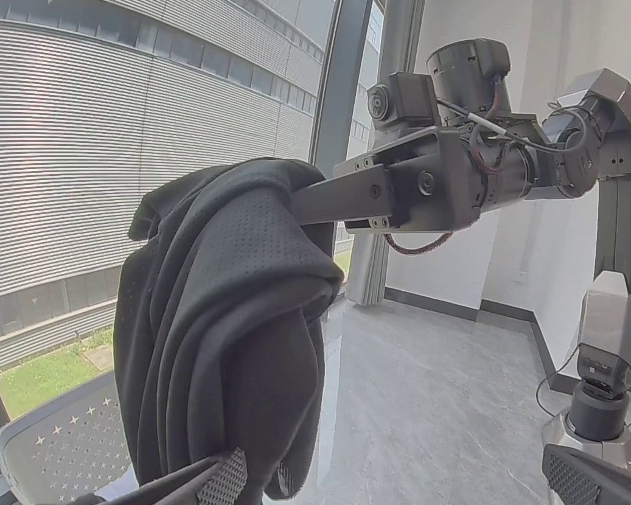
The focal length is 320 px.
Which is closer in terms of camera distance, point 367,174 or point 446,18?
point 367,174

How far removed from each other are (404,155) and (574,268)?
175.1cm

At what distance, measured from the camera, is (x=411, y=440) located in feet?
2.938

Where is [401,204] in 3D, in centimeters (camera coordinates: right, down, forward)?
(4.5, -2.6, 16.7)

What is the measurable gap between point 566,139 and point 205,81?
111.0cm

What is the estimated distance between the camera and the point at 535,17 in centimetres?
163.6

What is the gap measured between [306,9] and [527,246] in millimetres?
2053

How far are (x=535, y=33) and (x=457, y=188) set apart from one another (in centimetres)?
258.5

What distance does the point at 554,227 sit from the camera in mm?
1839

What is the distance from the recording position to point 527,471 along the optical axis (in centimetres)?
70.4

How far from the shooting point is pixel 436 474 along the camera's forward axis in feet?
2.439

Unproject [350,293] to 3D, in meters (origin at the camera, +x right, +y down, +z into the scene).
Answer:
(0.228, 0.275, 2.115)

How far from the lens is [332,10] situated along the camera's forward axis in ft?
4.973

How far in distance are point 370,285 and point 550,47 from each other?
213.9 cm

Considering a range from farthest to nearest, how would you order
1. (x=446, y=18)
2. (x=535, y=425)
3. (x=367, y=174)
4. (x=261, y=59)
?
1. (x=446, y=18)
2. (x=261, y=59)
3. (x=535, y=425)
4. (x=367, y=174)

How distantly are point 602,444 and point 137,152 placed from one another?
1215 millimetres

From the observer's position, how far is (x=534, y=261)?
6.498 feet

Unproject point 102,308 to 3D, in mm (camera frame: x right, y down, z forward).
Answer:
(-631, 145, 864)

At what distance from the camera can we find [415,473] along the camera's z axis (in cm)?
75.7

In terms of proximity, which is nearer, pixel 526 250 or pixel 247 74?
pixel 247 74

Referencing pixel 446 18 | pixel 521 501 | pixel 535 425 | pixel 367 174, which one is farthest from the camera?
pixel 446 18

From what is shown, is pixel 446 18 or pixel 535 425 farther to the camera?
pixel 446 18

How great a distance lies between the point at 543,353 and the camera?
4.738ft
